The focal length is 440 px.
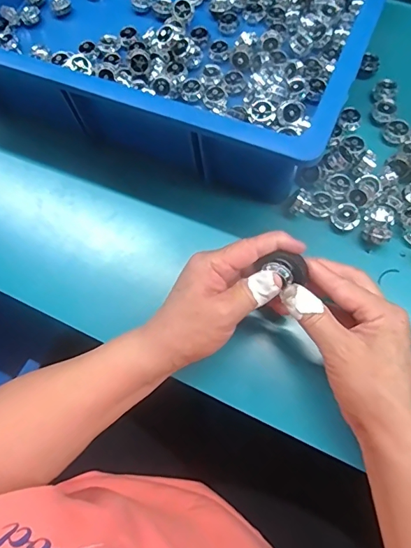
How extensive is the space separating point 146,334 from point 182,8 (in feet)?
1.273

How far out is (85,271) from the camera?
422 mm

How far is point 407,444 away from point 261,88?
0.342m

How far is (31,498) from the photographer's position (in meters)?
0.277

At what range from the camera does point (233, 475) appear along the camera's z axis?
1.756 feet

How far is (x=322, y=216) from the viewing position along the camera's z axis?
41.7cm

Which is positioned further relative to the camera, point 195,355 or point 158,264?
point 158,264

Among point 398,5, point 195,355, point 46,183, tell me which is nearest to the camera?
point 195,355

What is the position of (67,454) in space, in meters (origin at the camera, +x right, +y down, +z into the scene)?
(-0.108, 0.140, 0.345)

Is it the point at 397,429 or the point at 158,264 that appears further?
the point at 158,264

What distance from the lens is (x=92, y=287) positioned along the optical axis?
1.373 feet

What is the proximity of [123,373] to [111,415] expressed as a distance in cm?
4.2

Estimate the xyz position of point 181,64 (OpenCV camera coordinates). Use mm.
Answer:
(-27, -231, 473)

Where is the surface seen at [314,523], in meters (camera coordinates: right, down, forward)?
(0.112, 0.257, 0.474)

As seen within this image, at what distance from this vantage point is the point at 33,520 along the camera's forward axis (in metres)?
0.255

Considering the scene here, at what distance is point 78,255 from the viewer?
1.404ft

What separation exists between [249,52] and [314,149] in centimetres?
20.6

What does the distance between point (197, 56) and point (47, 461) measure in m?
0.422

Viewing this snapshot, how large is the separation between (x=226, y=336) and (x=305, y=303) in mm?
63

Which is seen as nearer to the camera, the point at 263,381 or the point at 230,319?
the point at 230,319

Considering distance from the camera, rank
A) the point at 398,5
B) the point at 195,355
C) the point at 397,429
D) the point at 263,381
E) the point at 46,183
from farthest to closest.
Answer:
the point at 398,5
the point at 46,183
the point at 263,381
the point at 195,355
the point at 397,429

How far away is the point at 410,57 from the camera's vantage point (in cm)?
54.0

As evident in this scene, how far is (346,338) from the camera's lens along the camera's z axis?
31.1cm
